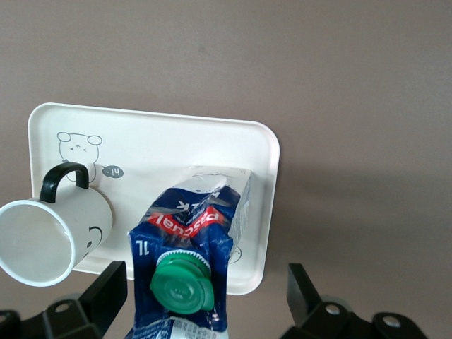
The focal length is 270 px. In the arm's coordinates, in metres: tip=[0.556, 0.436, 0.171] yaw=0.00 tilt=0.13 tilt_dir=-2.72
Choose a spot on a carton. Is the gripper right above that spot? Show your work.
Carton: pixel (194, 219)
Spot straight below the gripper: (209, 270)
Offset right in the picture ≈ -0.015 m
Offset up in the picture ≈ 0.022 m
Picture right, in the arm's axes = (cos(yaw), sin(yaw)) = (cos(0.00), sin(0.00)) = (1.000, 0.000)
Picture up, in the arm's axes = (-sin(yaw), cos(yaw)) = (0.000, 1.000)
Move = offset right × picture right + offset up × picture up = -0.015 × (1.000, 0.000) + 0.022 × (0.000, 1.000) = (-0.015, 0.022) m
Goal = tip + move = (0.556, 0.436) + (-0.015, 0.022) = (0.541, 0.458) m
Distance to move = √((-0.015)² + 0.022²) = 0.027 m
Lined up (within 0.02 m)? 0.027 ≥ 0.02, so no
